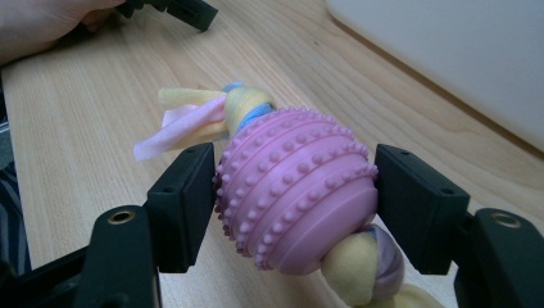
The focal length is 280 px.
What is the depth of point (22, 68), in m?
0.254
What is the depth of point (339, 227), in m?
0.078
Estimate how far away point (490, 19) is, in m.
0.146
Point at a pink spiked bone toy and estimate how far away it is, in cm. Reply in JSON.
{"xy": [297, 202], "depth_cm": 7.6}
